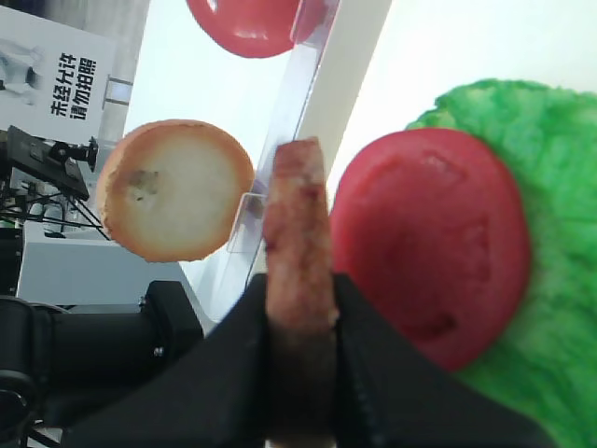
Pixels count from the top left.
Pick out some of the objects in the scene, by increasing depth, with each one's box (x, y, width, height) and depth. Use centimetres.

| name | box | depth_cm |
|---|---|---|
| green lettuce leaf | [409, 79, 188, 369] | 12.7 |
| red tomato slice | [331, 129, 200, 241] | 15.0 |
| red tomato slice | [187, 0, 139, 58] | 24.8 |
| bread bun | [96, 120, 158, 142] | 28.2 |
| clear plastic tray | [125, 0, 215, 322] | 48.8 |
| white sign | [0, 7, 116, 137] | 285.1 |

